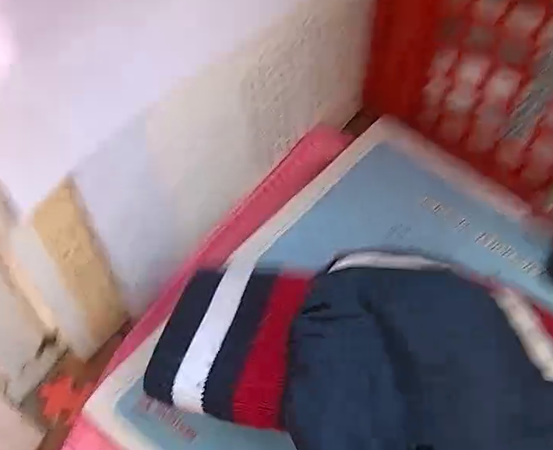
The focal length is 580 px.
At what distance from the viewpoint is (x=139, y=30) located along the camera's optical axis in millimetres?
153

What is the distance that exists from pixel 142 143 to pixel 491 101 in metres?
0.153

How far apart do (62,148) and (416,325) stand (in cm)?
11.6

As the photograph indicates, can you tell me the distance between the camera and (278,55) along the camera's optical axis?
0.712ft

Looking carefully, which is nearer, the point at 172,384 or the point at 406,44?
the point at 172,384

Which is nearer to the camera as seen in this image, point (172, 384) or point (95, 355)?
point (172, 384)

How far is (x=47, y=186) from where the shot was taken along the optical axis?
0.151m

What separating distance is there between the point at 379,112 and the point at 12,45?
0.658 ft

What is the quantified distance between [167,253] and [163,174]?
0.122ft

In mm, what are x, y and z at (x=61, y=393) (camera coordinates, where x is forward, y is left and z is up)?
(195, 80, -57)

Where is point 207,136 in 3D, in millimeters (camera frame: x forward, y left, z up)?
(207, 25, 32)

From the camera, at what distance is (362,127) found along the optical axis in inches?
11.16

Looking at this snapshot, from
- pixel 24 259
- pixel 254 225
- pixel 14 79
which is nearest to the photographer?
pixel 14 79

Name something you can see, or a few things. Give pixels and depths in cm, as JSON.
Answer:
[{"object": "light blue booklet", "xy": [384, 205], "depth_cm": 25.1}]

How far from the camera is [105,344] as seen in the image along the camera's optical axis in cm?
21.0

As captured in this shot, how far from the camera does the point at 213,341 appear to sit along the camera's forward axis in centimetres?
17.7

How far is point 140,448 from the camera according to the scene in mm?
187

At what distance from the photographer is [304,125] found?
0.850ft
